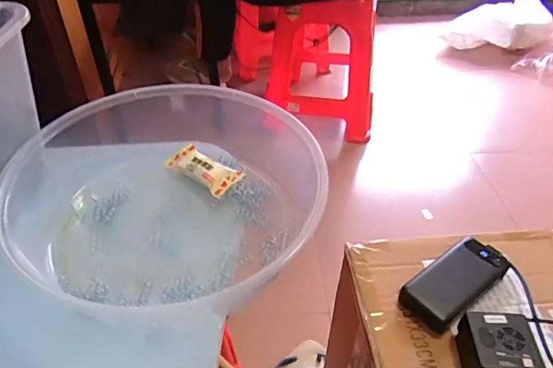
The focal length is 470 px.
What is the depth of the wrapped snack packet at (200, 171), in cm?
41.8
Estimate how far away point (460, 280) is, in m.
0.621
